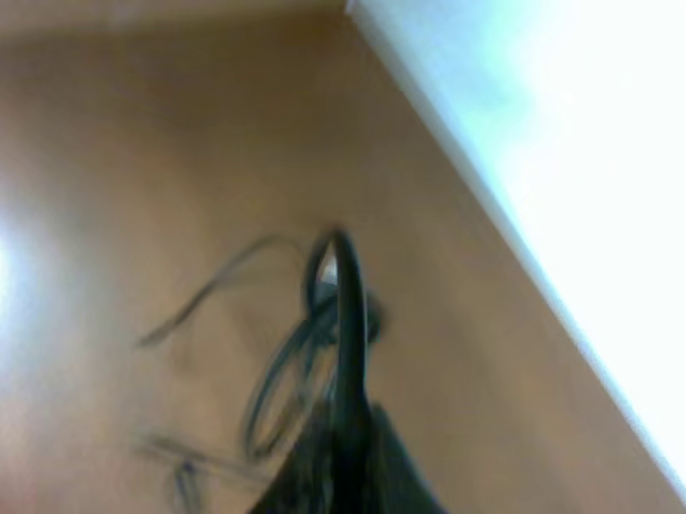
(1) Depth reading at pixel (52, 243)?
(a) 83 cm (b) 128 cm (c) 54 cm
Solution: (c) 54 cm
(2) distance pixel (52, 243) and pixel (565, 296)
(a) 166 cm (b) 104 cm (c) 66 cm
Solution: (c) 66 cm
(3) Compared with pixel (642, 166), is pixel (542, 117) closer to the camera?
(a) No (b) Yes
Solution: (a) No
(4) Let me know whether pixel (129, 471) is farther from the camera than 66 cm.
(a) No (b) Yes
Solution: (a) No
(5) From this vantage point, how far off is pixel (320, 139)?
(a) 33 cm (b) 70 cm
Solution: (b) 70 cm
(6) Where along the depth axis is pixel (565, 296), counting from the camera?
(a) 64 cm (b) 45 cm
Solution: (a) 64 cm
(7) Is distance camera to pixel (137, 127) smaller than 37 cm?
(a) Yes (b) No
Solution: (b) No
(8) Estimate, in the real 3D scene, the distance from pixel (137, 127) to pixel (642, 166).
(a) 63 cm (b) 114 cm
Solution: (a) 63 cm
